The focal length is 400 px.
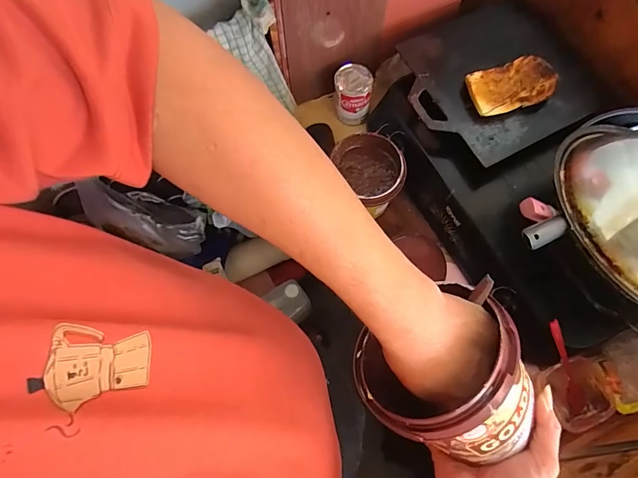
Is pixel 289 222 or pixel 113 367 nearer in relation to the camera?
pixel 113 367

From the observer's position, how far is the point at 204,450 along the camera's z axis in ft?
0.816

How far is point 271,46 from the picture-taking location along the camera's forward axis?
2.411 feet

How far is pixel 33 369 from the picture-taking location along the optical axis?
177mm

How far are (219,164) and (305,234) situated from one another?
6.5 cm

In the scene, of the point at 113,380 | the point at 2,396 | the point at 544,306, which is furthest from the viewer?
the point at 544,306

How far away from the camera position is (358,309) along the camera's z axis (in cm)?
27.2

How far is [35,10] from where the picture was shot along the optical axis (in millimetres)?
178

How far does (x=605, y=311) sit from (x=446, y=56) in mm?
515

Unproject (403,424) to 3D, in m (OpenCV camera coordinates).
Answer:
(0.063, 0.137, 0.293)

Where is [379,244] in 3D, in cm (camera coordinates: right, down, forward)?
(4.1, 0.4, 26.8)

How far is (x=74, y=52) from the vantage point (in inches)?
7.45

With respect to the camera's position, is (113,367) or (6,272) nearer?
(6,272)

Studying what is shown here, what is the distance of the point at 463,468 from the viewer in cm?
34.7

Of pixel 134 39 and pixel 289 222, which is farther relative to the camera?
pixel 289 222

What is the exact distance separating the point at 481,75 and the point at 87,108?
2.126ft

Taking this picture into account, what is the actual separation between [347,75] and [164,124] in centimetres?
63.4

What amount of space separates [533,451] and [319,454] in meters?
0.179

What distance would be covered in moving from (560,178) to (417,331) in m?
0.380

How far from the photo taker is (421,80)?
2.322 ft

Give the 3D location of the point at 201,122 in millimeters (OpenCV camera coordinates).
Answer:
(-62, -62, 220)

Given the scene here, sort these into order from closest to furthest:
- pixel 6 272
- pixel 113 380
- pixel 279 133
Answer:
1. pixel 6 272
2. pixel 113 380
3. pixel 279 133

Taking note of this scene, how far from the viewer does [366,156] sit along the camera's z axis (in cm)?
71.2
